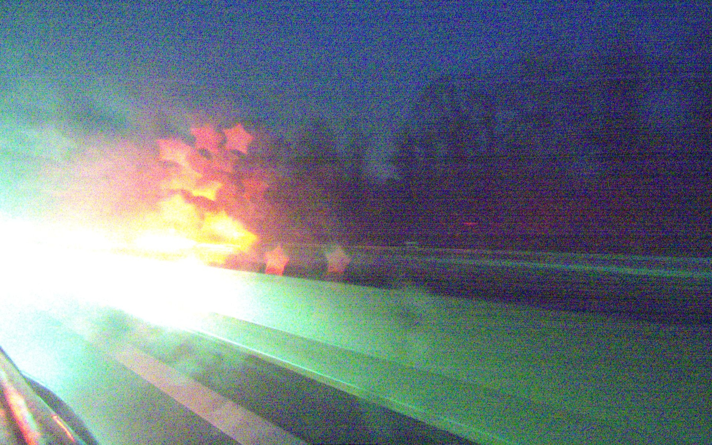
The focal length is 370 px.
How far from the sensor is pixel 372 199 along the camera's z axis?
148 ft

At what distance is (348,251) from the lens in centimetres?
4202

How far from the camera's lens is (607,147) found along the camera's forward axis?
58.4 metres

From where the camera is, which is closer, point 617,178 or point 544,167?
point 617,178

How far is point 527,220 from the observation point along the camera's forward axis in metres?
37.4

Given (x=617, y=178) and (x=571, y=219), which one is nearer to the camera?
(x=571, y=219)

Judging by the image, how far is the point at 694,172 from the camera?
105 ft

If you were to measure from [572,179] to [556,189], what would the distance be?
2.11 metres

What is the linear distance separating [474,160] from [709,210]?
36550mm

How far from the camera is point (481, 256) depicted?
3269cm

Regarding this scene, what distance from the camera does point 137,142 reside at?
1574mm

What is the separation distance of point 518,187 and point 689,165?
1387 centimetres

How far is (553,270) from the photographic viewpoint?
94.7ft

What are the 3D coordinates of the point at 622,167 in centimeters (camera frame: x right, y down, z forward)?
(2552, -490, 3471)

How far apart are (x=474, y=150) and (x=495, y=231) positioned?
30226mm

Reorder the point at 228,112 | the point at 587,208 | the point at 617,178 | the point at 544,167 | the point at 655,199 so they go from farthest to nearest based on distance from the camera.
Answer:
the point at 544,167
the point at 617,178
the point at 587,208
the point at 655,199
the point at 228,112

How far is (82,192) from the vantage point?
4182 mm

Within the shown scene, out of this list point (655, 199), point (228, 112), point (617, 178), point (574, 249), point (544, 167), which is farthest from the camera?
point (544, 167)

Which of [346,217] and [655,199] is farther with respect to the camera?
[346,217]

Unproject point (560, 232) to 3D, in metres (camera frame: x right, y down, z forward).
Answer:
(19.58, 1.03, 34.41)

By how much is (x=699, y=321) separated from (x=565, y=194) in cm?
5158

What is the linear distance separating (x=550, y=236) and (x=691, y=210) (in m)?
10.4

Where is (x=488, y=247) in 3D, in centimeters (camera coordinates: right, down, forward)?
(1349, 251, 3625)
